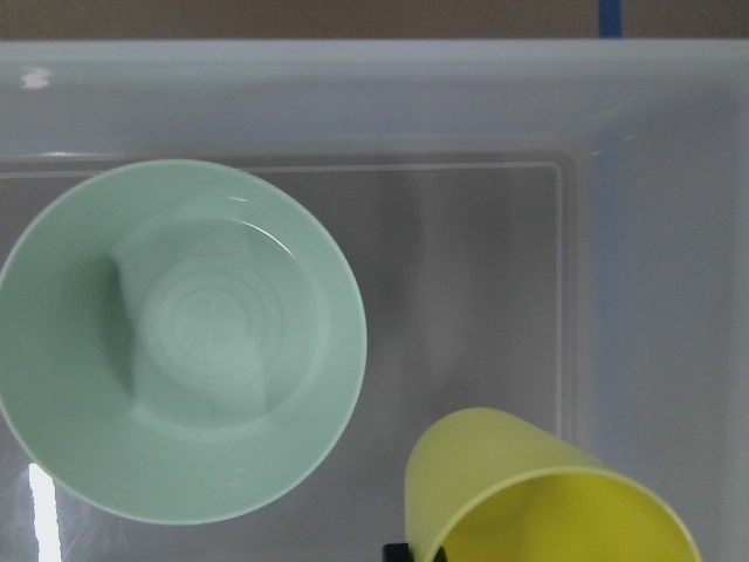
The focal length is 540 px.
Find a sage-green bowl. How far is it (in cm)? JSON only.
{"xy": [177, 340], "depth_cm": 21.6}
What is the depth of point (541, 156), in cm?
22.3
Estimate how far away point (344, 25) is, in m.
0.21
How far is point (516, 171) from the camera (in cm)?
22.3
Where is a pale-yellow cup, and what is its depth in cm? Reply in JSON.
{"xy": [503, 480], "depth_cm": 15.8}
